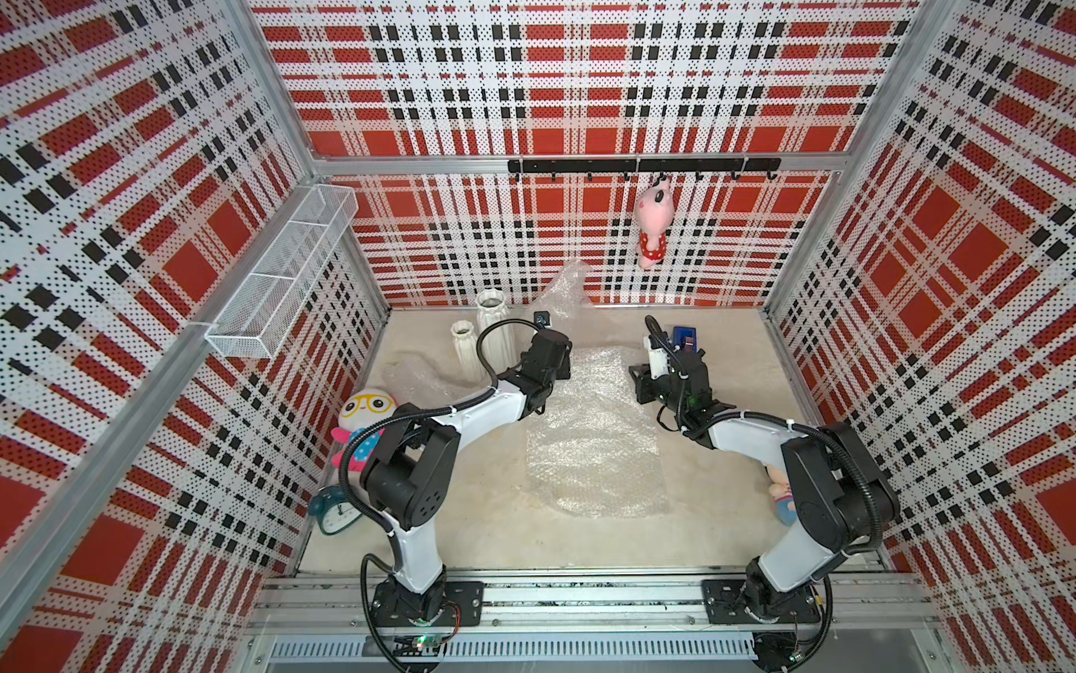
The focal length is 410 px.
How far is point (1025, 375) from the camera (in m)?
0.593
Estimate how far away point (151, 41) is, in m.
0.574
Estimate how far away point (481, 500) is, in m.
0.874
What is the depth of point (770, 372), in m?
1.095
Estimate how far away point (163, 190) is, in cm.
59.1
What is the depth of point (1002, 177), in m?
0.622
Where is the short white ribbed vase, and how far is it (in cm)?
(464, 331), 96.0 cm
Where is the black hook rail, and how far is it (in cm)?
(631, 167), 89.3 cm
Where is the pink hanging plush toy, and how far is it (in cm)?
(654, 207), 91.7 cm
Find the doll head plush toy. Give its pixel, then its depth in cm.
(779, 488), 82.1 cm
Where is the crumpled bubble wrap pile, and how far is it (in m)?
(569, 304), 1.193 m
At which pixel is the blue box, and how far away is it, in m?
(687, 338), 1.072 m
